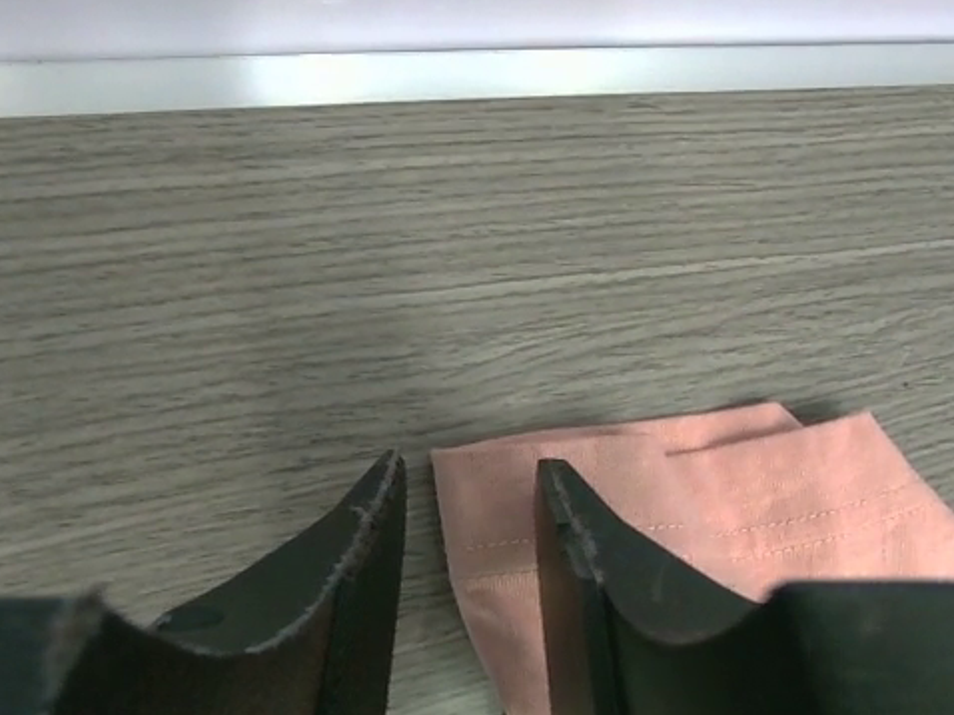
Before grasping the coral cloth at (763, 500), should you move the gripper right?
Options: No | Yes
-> Yes
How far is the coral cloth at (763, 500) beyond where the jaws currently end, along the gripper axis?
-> 0.8 cm
